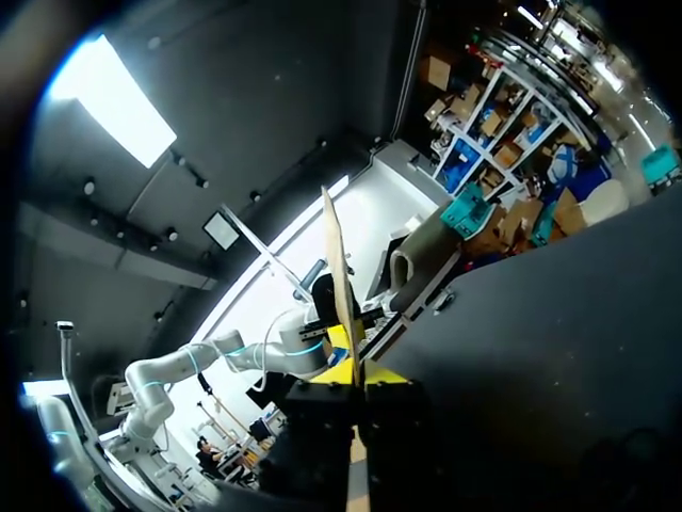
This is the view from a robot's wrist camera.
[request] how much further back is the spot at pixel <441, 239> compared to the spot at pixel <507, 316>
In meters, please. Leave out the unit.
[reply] 1.7
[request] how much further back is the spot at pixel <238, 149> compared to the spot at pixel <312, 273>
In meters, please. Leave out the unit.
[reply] 0.3
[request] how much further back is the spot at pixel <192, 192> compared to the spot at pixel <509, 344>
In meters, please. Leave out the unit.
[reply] 1.8
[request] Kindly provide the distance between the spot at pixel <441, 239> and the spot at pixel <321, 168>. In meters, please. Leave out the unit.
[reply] 2.5
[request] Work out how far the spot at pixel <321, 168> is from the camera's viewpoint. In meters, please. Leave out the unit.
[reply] 3.5
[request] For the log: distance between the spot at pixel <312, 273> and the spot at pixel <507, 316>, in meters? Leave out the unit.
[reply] 1.7
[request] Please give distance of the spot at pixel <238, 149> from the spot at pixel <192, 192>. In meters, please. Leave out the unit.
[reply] 0.8
